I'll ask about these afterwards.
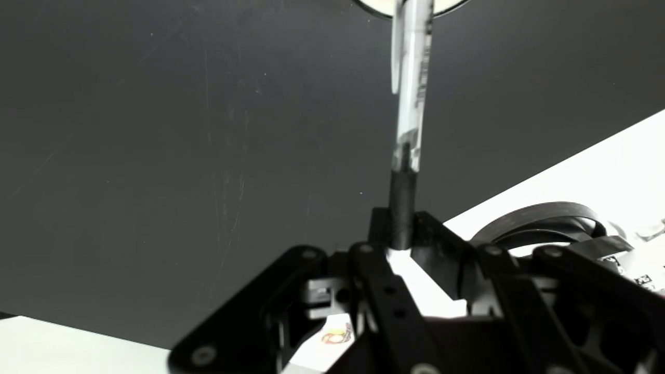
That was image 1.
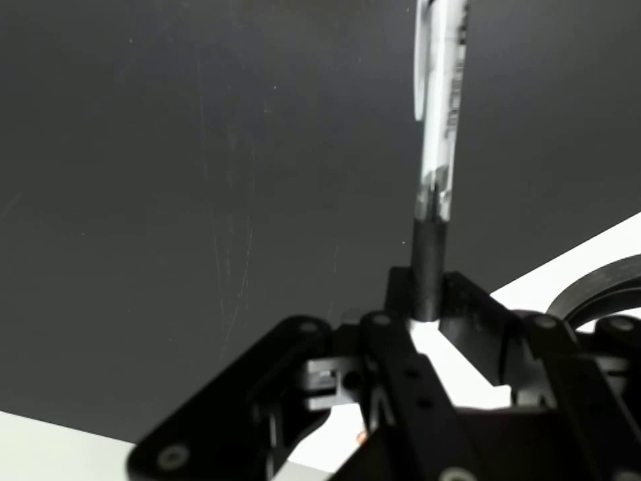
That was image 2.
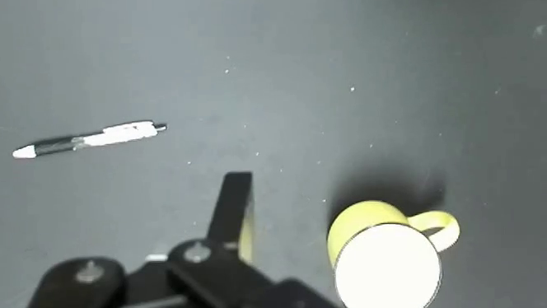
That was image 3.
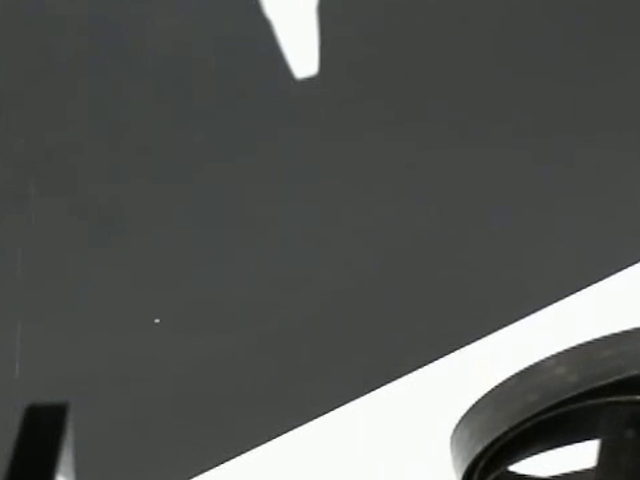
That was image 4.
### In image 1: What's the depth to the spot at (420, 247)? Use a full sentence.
The spot at (420, 247) has a depth from the camera of 0.15 m.

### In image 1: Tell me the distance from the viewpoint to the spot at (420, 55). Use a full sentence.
The scene depth at the spot at (420, 55) is 0.13 m.

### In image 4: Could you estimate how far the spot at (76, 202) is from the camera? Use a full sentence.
The camera's distance to the spot at (76, 202) comes out to 0.35 m.

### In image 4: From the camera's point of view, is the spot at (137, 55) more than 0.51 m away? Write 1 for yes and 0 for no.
0

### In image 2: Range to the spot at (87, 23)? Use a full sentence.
From the lens, the spot at (87, 23) is about 0.29 m away.

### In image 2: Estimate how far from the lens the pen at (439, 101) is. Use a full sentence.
The z-distance from the camera to the pen at (439, 101) is 0.14 m.

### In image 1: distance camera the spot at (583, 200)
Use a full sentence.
Seen from the camera, the spot at (583, 200) lies at a depth of 0.52 m.

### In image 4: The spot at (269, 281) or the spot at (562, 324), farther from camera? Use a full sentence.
Between the spot at (562, 324) and the spot at (269, 281), the one that lies farther from the camera is the spot at (562, 324).

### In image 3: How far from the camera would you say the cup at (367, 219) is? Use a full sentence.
The range from the camera to the cup at (367, 219) is 0.55 m.

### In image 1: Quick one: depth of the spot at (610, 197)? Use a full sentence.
The camera's distance to the spot at (610, 197) comes out to 0.51 m.

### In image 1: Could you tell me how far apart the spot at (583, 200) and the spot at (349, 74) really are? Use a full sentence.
A straight line from the spot at (583, 200) to the spot at (349, 74) would be 0.39 m long.

